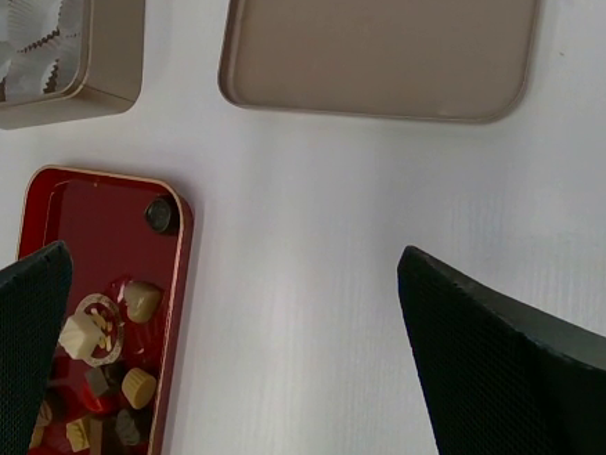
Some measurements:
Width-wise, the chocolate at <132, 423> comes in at 0.025 m.
